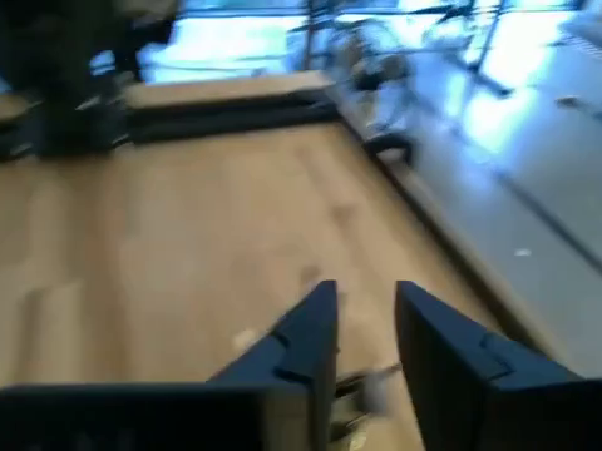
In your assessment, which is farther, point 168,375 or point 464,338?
point 168,375

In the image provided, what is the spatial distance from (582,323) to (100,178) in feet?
5.341

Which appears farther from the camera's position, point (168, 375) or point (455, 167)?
point (455, 167)

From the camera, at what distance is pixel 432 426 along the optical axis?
0.078m

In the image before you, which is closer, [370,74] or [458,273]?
[458,273]

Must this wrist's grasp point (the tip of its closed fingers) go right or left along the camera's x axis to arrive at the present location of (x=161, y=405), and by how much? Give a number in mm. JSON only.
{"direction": "left", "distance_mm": 31}

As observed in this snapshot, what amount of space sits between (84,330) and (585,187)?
2399 millimetres

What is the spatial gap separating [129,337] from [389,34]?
240.0 cm

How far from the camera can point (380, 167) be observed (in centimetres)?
55.0

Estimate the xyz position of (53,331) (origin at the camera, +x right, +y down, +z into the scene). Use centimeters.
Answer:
(-20.9, 9.0, 36.0)

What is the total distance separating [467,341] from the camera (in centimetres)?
6.9

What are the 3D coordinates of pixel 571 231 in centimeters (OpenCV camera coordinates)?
(125.1, 2.6, 177.7)

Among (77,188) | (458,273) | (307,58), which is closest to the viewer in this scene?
(458,273)

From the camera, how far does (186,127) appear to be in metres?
0.578

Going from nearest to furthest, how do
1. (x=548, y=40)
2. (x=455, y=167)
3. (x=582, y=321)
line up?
(x=582, y=321), (x=455, y=167), (x=548, y=40)

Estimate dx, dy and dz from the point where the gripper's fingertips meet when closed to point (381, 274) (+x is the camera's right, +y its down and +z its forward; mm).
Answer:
(66, 34, 315)

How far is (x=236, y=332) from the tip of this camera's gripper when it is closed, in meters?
0.280

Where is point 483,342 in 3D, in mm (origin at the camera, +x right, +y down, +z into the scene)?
(32, 21, 69)

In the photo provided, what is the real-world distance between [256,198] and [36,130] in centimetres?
28.9

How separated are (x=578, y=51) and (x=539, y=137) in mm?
1902

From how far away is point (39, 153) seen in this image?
0.528 meters

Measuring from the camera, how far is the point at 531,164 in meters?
2.152

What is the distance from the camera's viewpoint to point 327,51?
2.689 m

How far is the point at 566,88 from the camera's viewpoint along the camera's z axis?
2939mm

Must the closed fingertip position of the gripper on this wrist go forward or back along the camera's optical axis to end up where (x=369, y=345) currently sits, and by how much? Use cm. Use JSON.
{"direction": "forward", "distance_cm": 25.4}

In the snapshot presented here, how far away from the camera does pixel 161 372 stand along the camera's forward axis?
0.338 metres

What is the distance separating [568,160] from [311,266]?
7.817 feet
